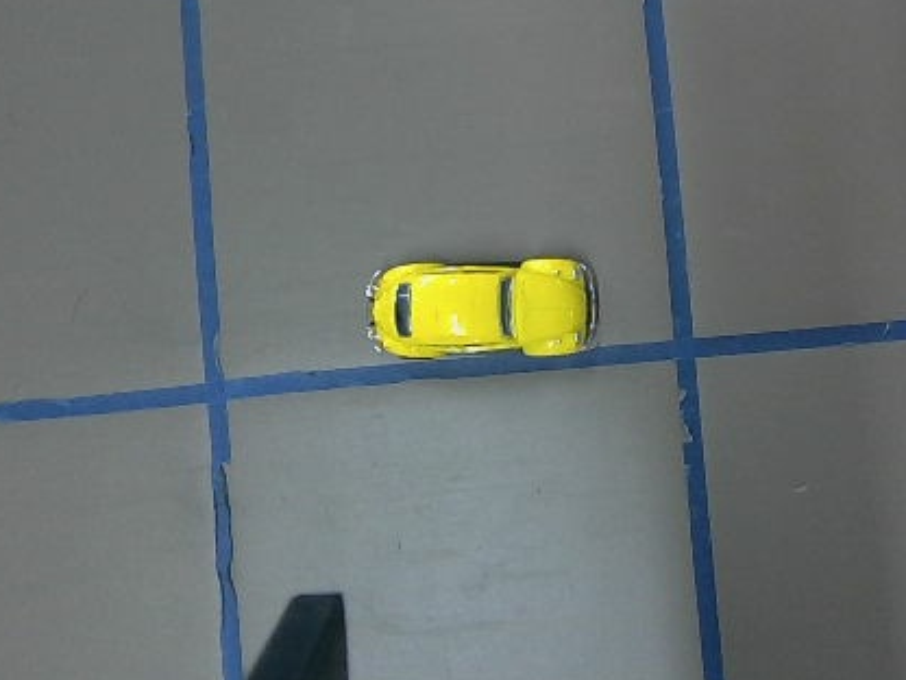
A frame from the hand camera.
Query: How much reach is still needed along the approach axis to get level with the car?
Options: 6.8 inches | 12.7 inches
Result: 12.7 inches
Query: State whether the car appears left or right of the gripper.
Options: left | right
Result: left
